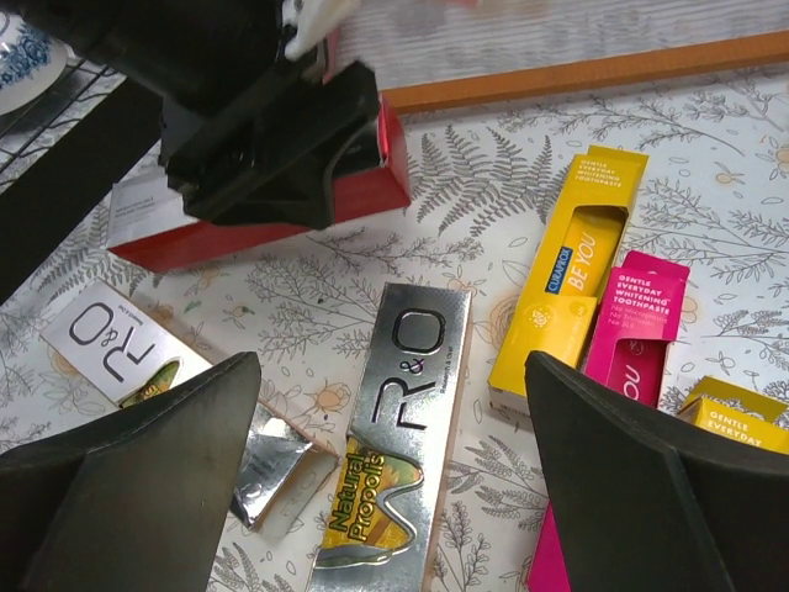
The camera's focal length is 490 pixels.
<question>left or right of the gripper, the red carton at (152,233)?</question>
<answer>left</answer>
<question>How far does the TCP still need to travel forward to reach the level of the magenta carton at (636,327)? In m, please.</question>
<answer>about 0.056 meters</answer>
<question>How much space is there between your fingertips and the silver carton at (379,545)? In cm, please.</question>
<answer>about 9.7 centimeters</answer>
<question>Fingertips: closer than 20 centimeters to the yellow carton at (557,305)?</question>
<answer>yes</answer>
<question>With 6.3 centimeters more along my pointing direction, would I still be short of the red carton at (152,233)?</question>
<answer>yes</answer>
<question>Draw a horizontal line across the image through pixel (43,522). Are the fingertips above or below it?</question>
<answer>above</answer>
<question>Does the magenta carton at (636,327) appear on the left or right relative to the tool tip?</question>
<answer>right</answer>
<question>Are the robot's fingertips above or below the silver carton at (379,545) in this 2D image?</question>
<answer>above</answer>
